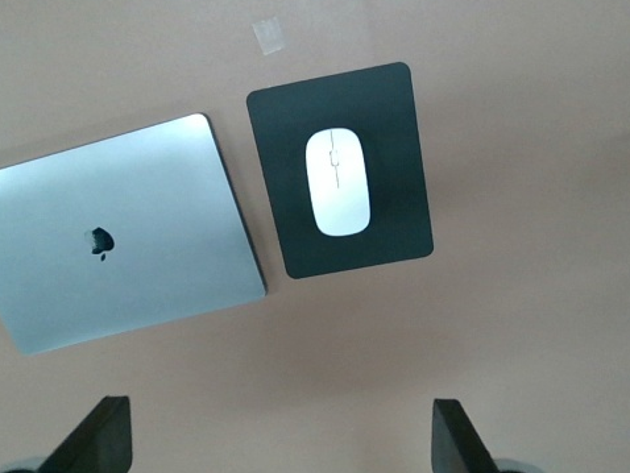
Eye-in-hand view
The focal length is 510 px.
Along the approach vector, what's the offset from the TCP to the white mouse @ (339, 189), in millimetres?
About 351 mm, forward only.
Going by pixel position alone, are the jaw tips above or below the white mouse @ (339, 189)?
In the picture, the jaw tips are below the white mouse @ (339, 189).
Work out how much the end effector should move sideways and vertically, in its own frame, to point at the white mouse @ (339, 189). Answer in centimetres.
You'd move 3.4 cm right and 6.0 cm up.
